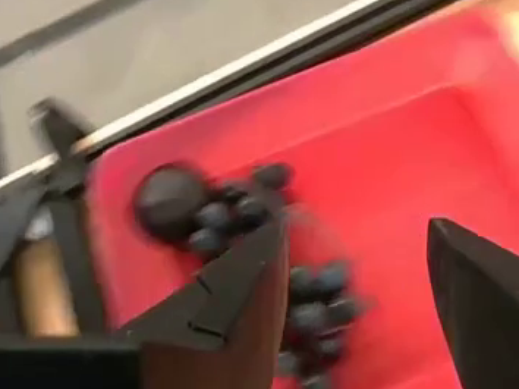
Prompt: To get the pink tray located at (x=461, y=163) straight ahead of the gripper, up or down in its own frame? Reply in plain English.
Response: To aim directly at the pink tray located at (x=461, y=163), the end effector must shift, in its own frame, down.

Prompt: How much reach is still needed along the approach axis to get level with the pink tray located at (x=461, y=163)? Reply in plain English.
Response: Only counting the approach direction, the pink tray located at (x=461, y=163) is forward of the fingertip plane by 0.196 m.

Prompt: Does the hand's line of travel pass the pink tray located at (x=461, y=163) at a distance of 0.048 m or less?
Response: nope

